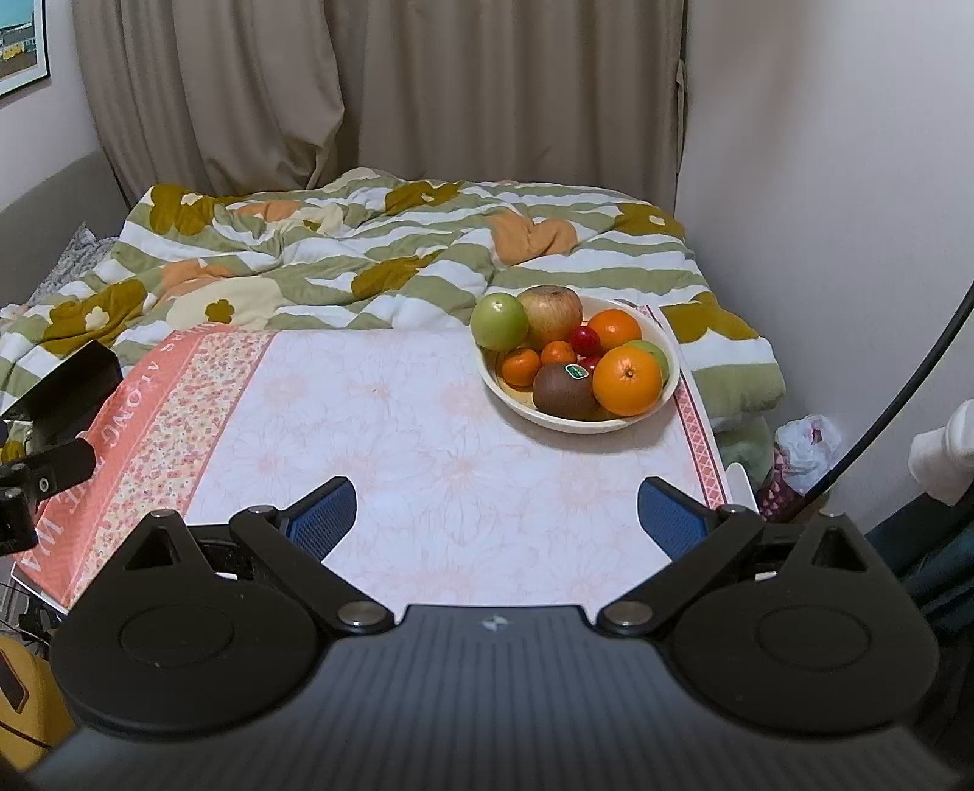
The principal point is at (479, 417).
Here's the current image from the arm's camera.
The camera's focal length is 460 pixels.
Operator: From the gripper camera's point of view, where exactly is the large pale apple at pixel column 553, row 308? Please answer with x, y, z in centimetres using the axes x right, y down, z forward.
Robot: (5.8, -6.3, 43.3)
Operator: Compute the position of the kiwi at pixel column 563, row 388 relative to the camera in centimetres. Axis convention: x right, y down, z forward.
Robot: (6.0, 1.2, 38.3)
